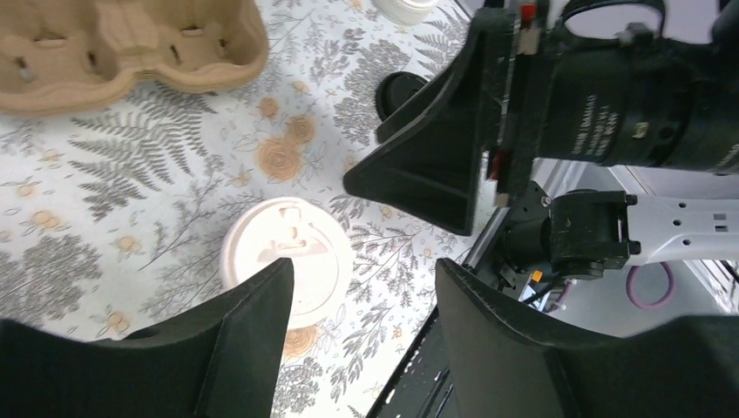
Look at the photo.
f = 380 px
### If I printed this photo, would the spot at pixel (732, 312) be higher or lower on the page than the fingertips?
lower

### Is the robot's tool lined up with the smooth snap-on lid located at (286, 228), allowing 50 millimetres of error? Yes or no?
no

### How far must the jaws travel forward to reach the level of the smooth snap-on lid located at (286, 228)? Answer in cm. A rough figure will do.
7 centimetres

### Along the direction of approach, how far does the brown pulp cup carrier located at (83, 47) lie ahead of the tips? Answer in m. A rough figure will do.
0.22 metres

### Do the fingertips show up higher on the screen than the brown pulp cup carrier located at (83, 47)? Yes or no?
no

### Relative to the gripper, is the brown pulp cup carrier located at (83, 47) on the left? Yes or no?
yes

